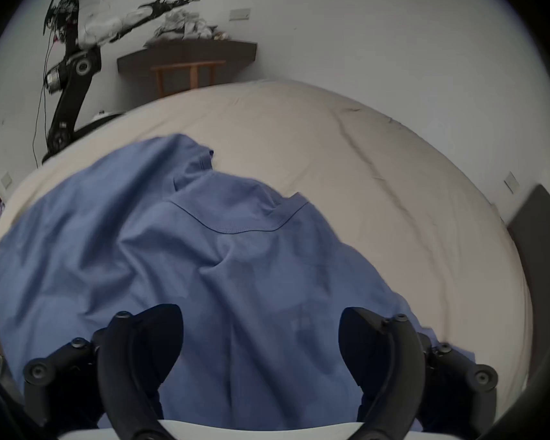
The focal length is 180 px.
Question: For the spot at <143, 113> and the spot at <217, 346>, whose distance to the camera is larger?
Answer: spot at <143, 113>

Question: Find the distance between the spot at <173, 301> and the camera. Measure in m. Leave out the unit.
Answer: 0.116

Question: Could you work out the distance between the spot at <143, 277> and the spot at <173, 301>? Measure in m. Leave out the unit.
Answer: 0.034

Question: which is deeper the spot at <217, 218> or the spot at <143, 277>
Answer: spot at <217, 218>

